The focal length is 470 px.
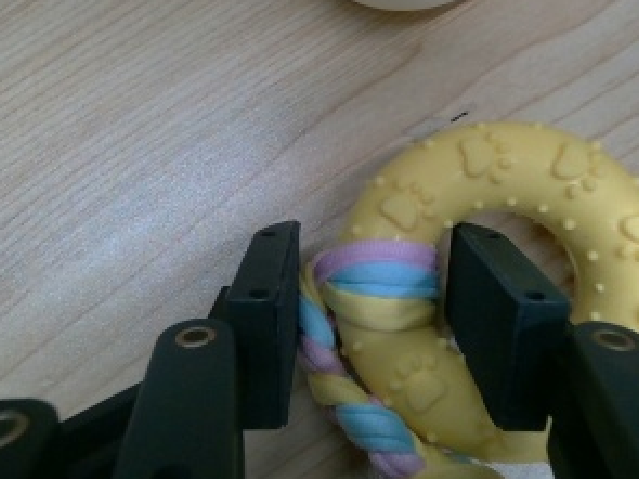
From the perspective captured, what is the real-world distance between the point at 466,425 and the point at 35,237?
110mm

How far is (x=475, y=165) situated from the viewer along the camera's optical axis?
0.08 metres

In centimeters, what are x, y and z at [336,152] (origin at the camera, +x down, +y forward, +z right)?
(-2.3, 12.2, 0.5)

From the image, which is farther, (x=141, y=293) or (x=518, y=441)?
(x=141, y=293)

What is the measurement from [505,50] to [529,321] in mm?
88

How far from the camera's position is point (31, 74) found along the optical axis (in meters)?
0.13

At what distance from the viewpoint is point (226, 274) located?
11.8 cm

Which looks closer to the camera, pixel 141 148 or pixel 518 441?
pixel 518 441

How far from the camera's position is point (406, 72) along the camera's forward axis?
12.6 centimetres

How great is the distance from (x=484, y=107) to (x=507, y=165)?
47 mm

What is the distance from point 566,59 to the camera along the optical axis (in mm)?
125

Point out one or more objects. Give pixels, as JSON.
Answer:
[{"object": "yellow rubber ring toy", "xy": [531, 187]}, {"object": "pastel rope", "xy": [380, 272]}]

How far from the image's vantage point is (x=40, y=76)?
0.13 m

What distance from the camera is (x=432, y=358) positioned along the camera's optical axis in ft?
0.28

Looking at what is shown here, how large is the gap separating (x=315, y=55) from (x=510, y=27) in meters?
0.05

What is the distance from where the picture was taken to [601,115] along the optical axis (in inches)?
4.82

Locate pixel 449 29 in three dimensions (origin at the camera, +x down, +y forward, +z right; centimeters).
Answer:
(-5.8, 12.8, 3.6)
